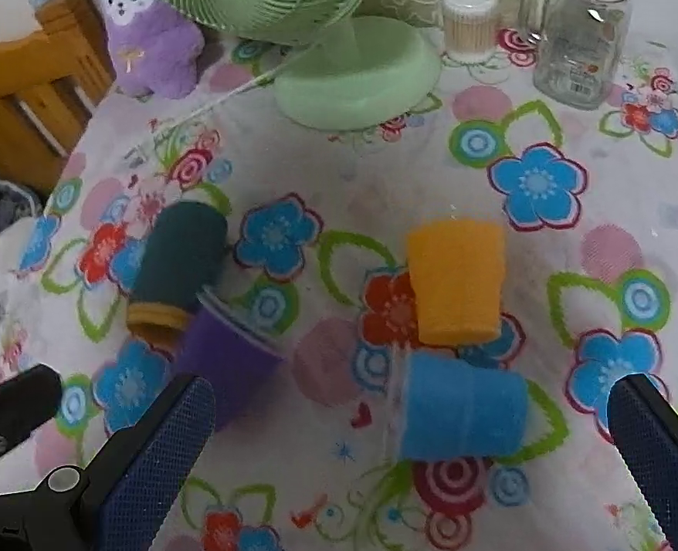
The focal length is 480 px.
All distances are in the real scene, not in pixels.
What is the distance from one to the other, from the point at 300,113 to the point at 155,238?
193mm

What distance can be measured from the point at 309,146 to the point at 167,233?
162mm

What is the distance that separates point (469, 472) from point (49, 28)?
2.332ft

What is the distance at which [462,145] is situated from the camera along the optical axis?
0.41 m

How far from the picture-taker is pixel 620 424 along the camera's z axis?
9.5 cm

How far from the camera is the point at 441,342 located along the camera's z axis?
303 mm

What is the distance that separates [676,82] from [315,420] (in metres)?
0.49

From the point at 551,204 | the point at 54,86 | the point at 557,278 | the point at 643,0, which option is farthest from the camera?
the point at 54,86

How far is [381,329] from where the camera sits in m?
0.34

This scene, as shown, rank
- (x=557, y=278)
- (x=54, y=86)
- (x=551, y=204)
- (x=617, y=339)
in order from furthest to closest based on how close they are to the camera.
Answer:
(x=54, y=86) > (x=551, y=204) > (x=557, y=278) > (x=617, y=339)

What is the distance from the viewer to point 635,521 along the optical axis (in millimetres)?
240

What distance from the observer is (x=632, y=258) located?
0.32 m

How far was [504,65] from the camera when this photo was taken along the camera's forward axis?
443 mm

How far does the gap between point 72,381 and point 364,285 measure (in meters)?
0.28

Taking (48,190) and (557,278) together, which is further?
(48,190)

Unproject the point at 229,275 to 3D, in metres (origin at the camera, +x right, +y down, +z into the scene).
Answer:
(-0.092, 0.001, 0.395)

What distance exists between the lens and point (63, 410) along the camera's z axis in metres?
0.37

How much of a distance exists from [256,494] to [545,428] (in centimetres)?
20.4

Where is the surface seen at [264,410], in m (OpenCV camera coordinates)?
(-0.056, 0.099, 0.337)

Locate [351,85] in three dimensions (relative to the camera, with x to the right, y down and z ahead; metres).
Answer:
(0.009, -0.186, 0.441)

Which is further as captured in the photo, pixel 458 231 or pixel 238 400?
pixel 238 400

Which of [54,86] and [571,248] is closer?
[571,248]

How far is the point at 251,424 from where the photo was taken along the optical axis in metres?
0.33
